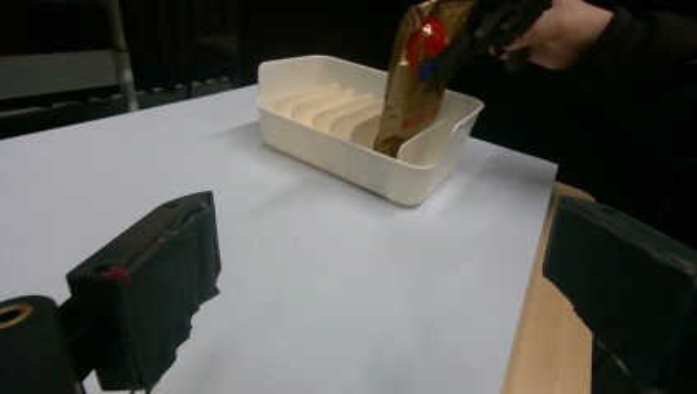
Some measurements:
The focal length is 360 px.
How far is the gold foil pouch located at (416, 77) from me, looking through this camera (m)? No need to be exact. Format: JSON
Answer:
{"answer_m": 0.32}
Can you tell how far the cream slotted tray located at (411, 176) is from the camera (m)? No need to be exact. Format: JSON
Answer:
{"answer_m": 0.34}
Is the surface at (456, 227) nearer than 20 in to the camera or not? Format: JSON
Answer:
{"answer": true}
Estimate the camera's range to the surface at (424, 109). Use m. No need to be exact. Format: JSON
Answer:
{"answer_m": 0.35}
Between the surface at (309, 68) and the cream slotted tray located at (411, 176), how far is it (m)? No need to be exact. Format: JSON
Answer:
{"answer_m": 0.23}
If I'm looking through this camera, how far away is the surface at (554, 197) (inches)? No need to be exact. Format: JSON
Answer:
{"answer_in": 18}
